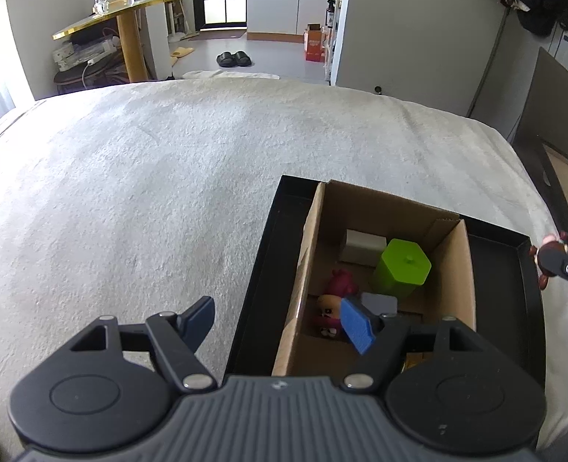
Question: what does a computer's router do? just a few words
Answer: passes data between networks

Question: Which of these is closer to the viewer: the white block at pixel column 363, row 244 or the box at pixel column 455, row 277?
Answer: The nearer one is the box.

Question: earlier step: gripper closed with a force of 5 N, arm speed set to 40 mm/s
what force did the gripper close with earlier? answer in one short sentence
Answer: the gripper closed with a force of 5 N.

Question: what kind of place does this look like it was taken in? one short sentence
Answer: it looks like an indoor room, with a floor and a doorway in the background.

Question: What is the depth value of the green hexagonal block at pixel column 401, row 265?
Answer: That's 0.25m.

Question: Less than 0.1m between the lens and pixel column 238, row 398? Write 1 for yes and 0 for no.
Answer: 1

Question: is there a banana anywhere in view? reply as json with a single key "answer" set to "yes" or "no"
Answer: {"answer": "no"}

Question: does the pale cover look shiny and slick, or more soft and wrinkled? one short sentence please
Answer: it looks soft and matte, with small wrinkles all over.

